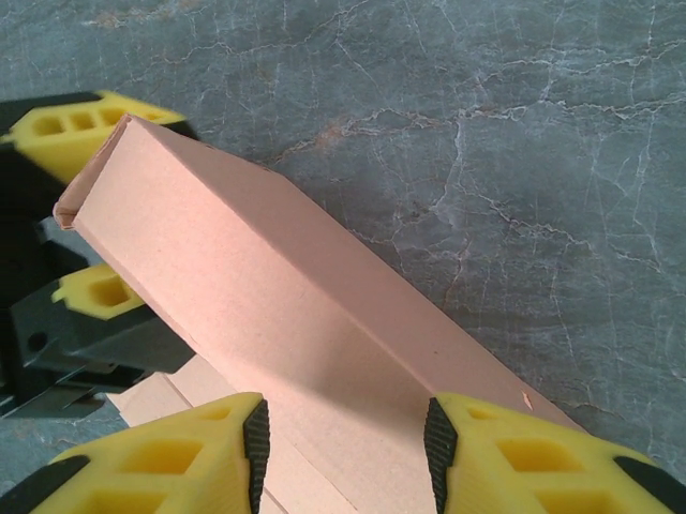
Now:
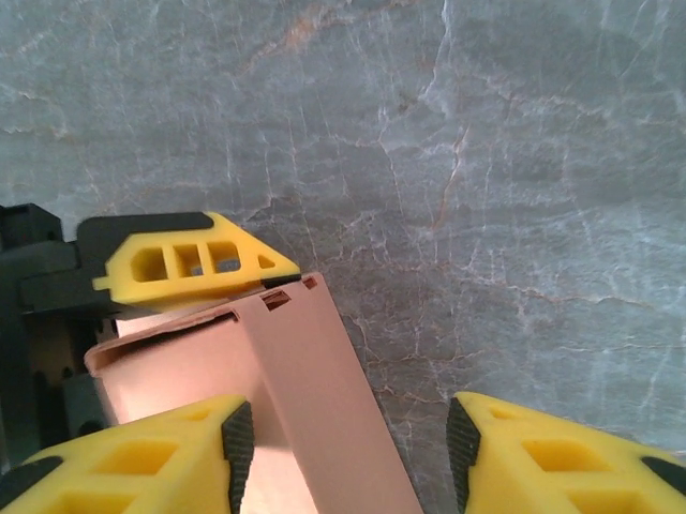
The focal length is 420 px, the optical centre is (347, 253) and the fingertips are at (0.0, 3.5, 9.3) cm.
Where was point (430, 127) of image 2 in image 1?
[438, 235]
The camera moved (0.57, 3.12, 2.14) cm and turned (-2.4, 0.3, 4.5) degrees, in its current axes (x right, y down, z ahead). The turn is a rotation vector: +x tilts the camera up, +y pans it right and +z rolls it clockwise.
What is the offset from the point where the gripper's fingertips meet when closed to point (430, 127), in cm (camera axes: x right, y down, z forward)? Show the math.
Same point in image 1: (438, 235)
Lens distortion: small
Without the rotation = (438, 235) rotated by (2.4, -0.3, -4.5) degrees = (434, 210)
Shift in y = 210 − 127 = 83 px
Pixels from centre = 210 − 253 = -43 px
Depth = (focal length × move down − pixels from centre × move ahead) ÷ shift = (420 × 3.12 − (-43) × 2.14) ÷ 83 = (1310.4 − (-92.02)) ÷ 83 = 1402.42 ÷ 83 = 16.9 cm
Right of the camera = (x − centre x) × depth ÷ focal length = (430 − 347) × 16.9 ÷ 420 = 3.3 cm
Down from the camera = (y − centre y) × depth ÷ focal length = (127 − 253) × 16.9 ÷ 420 = -5.1 cm
Offset = (right, down, depth) − fingertips = (3.3, -5.1, 16.9) − (0.0, 3.5, 9.3) = (3.3, -8.6, 7.6) cm
Would the fingertips close on that exact spot? no
